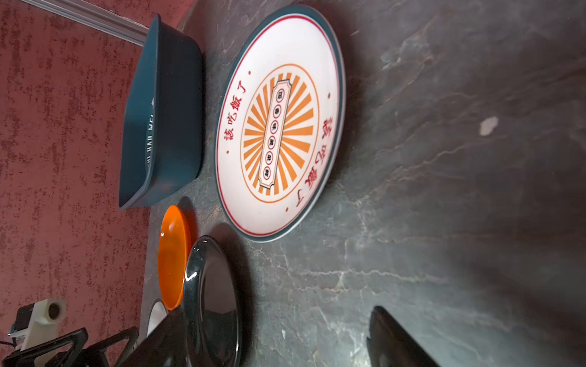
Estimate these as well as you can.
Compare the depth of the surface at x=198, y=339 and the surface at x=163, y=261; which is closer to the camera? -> The nearer one is the surface at x=198, y=339.
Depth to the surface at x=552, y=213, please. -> Its depth is about 9.6 cm.
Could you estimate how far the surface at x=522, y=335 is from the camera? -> Roughly 9.9 cm from the viewpoint.
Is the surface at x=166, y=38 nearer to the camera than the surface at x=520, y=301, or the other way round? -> The surface at x=520, y=301, it seems.
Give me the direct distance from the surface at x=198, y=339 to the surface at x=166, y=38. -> approx 37.0 cm
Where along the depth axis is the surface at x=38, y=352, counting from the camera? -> 25.1 cm, roughly.
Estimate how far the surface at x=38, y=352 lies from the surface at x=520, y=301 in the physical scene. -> Roughly 42.1 cm in a straight line.
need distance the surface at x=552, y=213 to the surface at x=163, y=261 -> Just about 46.8 cm.
